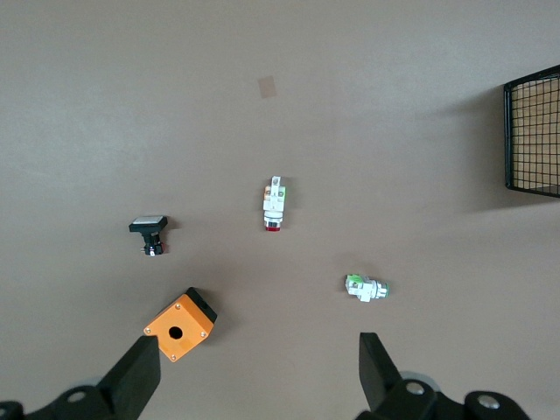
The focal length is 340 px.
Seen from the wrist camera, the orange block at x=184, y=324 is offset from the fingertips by 13.9 centimeters to the left.
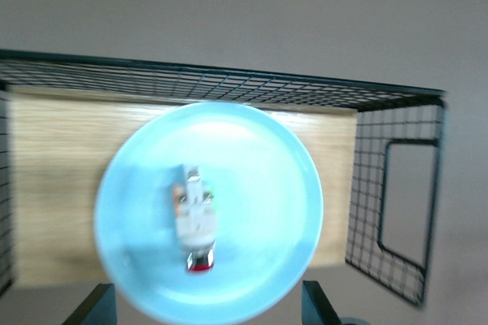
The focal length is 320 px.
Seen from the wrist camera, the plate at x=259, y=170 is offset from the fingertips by 3.5 centimeters to the right.
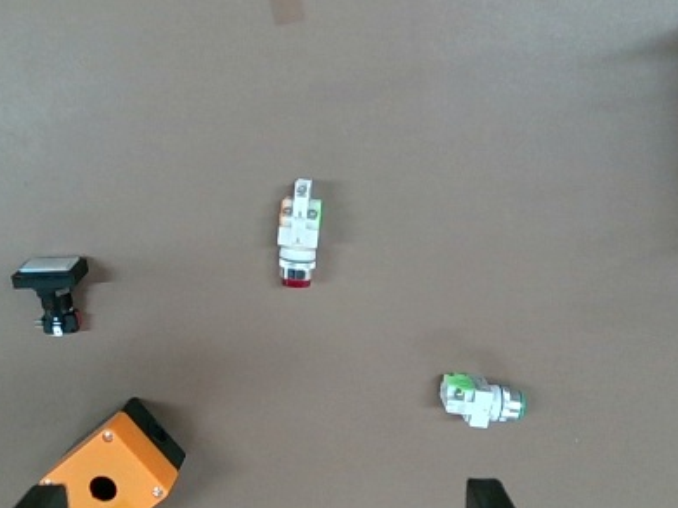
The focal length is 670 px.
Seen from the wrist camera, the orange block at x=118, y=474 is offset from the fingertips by 14.0 centimeters to the left.
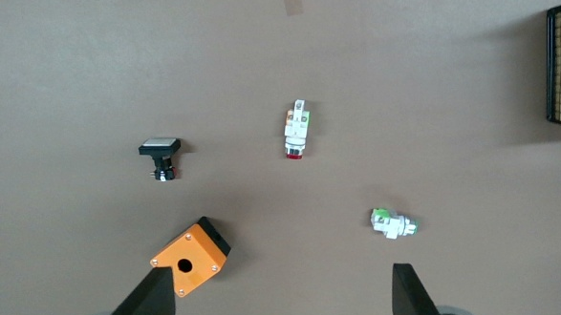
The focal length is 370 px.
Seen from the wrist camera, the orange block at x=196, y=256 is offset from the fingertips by 14.7 centimeters to the left.
